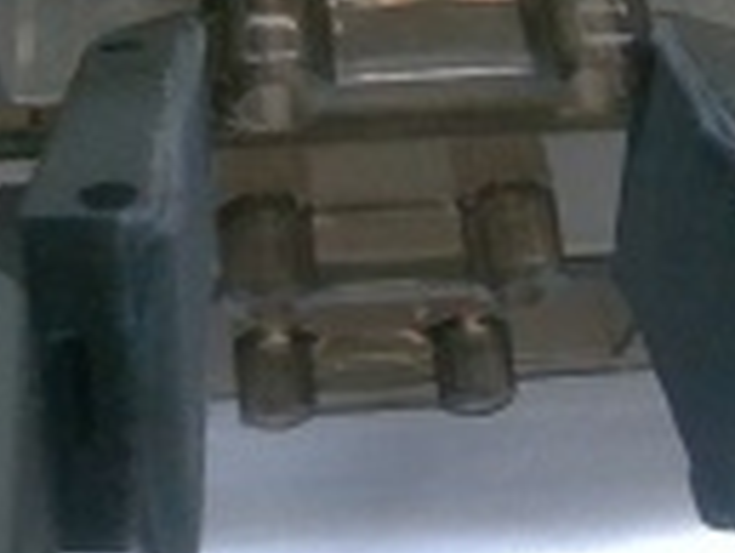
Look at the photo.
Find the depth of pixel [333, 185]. about 11.7 cm
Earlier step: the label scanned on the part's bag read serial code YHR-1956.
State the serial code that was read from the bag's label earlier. Serial code YHR-1956
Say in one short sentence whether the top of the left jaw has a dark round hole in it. Yes, there is a dark round hole in the top of the left jaw.
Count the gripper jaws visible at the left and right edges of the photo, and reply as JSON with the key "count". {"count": 2}
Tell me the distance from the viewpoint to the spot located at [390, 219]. about 12.3 cm
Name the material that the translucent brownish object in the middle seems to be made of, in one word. Plastic
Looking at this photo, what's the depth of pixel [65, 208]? about 8.0 cm
